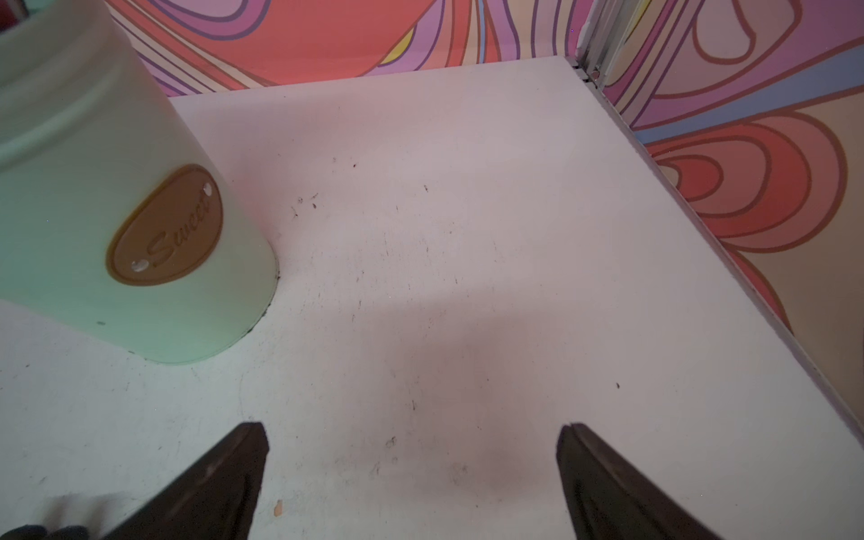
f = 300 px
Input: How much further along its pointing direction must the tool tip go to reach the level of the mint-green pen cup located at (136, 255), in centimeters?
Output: 5.4 centimeters
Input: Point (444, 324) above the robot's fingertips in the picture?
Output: Yes
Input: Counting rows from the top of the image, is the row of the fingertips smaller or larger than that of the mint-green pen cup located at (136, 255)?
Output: Larger
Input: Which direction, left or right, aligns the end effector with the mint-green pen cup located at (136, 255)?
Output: Left
